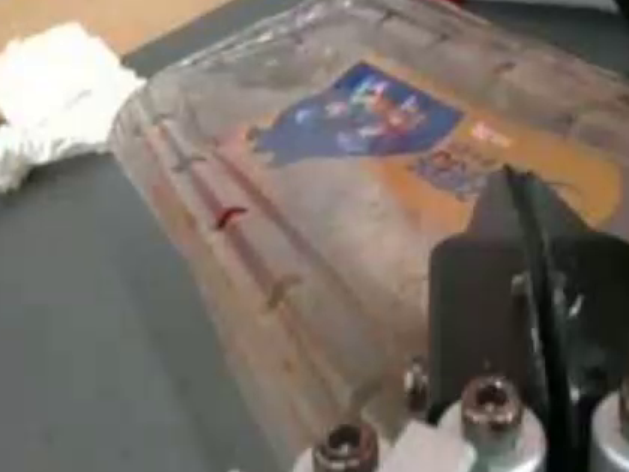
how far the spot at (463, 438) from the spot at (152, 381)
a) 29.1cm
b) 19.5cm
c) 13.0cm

c)

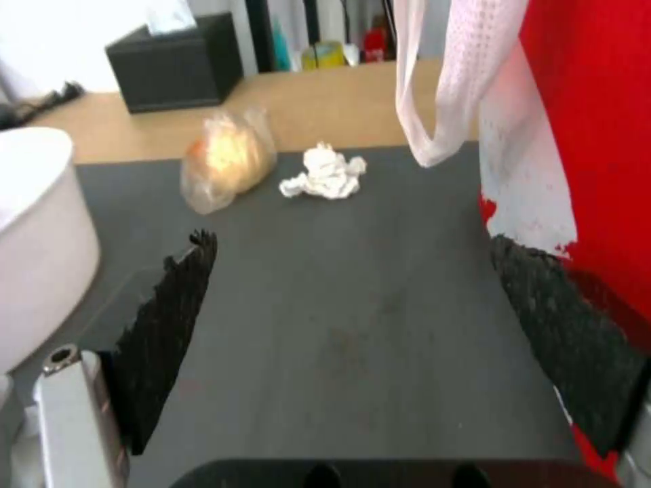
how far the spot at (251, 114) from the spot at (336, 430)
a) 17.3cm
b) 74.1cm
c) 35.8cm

c)

